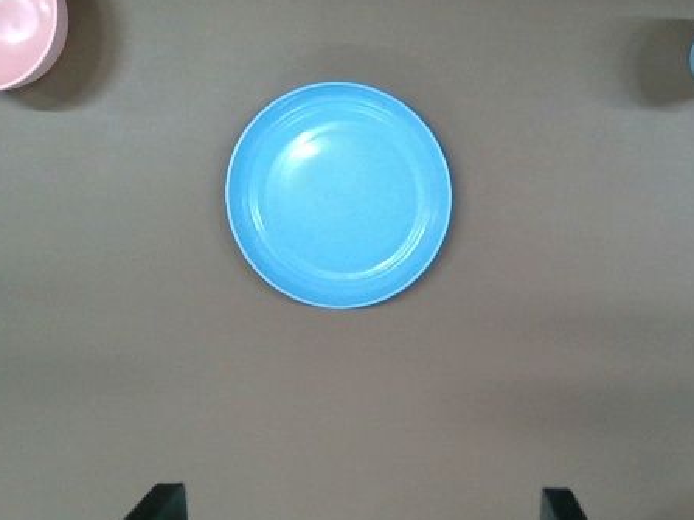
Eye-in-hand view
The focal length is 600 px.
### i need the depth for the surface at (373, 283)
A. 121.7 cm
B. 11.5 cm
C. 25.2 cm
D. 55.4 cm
D

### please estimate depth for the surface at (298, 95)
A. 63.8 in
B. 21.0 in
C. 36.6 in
B

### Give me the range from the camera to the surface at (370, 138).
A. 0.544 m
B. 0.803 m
A

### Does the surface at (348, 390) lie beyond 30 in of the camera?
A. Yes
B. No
B

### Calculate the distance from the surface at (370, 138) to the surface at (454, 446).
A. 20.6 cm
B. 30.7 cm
B

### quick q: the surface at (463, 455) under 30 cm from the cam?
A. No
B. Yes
A

